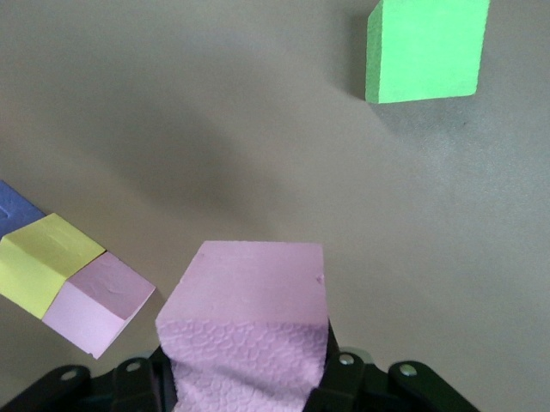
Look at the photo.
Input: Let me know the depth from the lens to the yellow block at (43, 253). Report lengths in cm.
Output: 29.3 cm
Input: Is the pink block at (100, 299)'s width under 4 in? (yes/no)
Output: Yes
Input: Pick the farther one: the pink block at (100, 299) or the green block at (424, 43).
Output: The pink block
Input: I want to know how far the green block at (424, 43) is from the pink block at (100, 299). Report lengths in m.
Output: 0.321 m
